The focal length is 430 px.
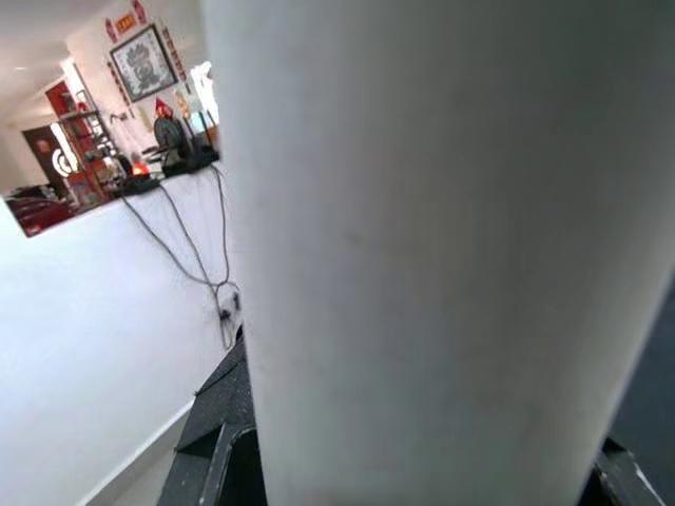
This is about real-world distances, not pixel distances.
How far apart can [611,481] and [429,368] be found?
3.8 centimetres

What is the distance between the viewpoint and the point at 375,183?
46 mm

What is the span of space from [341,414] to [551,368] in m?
0.026

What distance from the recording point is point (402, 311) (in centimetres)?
4.8

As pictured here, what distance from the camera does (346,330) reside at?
5.0 centimetres

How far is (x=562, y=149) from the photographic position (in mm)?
41

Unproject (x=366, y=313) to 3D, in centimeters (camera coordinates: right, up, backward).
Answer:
(0.4, -0.8, -4.9)

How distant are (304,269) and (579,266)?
3.0 cm

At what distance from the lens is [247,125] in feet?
0.161

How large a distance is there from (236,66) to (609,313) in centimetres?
5.1

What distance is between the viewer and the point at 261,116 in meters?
0.048

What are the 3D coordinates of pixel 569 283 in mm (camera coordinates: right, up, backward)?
(25, -4, -46)

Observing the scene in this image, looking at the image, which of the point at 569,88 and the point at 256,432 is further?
the point at 256,432

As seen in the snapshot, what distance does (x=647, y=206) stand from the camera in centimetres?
4.4

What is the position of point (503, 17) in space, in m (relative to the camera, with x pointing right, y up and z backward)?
(0.015, 0.021, -0.039)

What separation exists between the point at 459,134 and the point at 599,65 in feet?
0.044

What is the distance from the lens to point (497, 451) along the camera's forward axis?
5.4 centimetres

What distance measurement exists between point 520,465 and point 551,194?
36 mm

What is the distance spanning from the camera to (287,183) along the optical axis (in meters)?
0.049

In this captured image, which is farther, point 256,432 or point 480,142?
point 256,432
